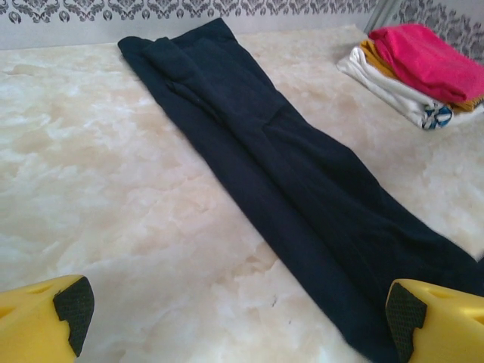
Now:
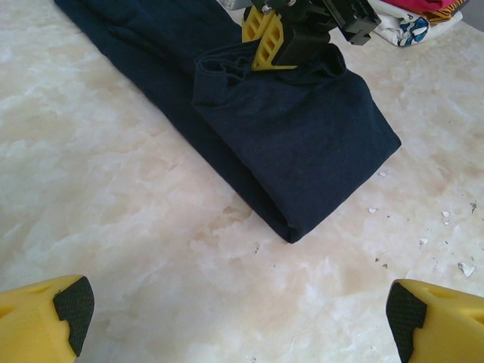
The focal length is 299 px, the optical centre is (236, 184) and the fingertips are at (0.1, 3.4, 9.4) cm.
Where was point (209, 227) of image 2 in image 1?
[231, 273]
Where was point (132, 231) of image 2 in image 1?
[159, 265]
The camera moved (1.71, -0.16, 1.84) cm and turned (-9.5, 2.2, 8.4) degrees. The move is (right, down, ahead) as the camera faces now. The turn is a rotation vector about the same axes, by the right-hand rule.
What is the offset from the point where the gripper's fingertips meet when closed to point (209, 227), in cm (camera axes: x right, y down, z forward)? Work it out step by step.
Match in image 1: (231, 273)
Lens distortion: small
With the camera's turn undone = (231, 273) rotated by (9.5, -2.2, -8.4) degrees = (229, 222)
Parallax in x = 229 - 209 = 20 px
Pixels from centre = 229 - 236 = -7 px
Depth = (focal length * move right - pixels from centre * move ahead) / parallax = (299 * 1.71 - (-7) * 1.84) / 20 = (511.29 - (-12.88)) / 20 = 524.17 / 20 = 26.2 cm
Right of the camera = (x - centre x) * depth / focal length = (209 - 236) * 26.2 / 299 = -2.4 cm
Down from the camera = (y - centre y) * depth / focal length = (227 - 184) * 26.2 / 299 = 3.8 cm
From the fingertips = (right, down, depth) - fingertips = (-2.4, 3.8, 26.2) - (0.1, 3.4, 9.4) = (-2.5, 0.4, 16.8) cm
Between the fingers? no
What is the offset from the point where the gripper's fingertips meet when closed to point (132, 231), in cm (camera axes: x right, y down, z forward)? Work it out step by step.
Match in image 1: (159, 265)
Lens distortion: small
With the camera's turn undone = (159, 265) rotated by (9.5, -2.2, -8.4) degrees = (158, 225)
Parallax in x = 158 - 132 = 26 px
Pixels from centre = 158 - 236 = -78 px
Depth = (focal length * move right - pixels from centre * move ahead) / parallax = (299 * 1.71 - (-78) * 1.84) / 26 = (511.29 - (-143.52)) / 26 = 654.81 / 26 = 25.2 cm
Right of the camera = (x - centre x) * depth / focal length = (132 - 236) * 25.2 / 299 = -8.8 cm
Down from the camera = (y - centre y) * depth / focal length = (231 - 184) * 25.2 / 299 = 4.0 cm
From the fingertips = (right, down, depth) - fingertips = (-8.8, 4.0, 25.2) - (0.1, 3.4, 9.4) = (-8.9, 0.6, 15.8) cm
Between the fingers? no
